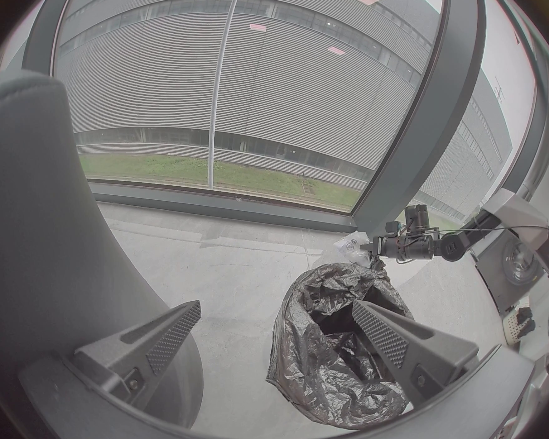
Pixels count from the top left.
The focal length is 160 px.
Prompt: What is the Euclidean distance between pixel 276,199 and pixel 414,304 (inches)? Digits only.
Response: 28

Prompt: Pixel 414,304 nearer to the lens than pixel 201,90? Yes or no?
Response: No

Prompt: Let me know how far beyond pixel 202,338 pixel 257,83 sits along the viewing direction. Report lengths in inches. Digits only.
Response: 3

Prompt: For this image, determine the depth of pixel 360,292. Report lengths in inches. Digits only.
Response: 8

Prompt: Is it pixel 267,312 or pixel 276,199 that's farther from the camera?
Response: pixel 276,199

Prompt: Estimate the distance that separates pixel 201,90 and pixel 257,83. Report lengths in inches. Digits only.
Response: 6

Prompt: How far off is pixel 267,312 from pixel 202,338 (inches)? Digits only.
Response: 7

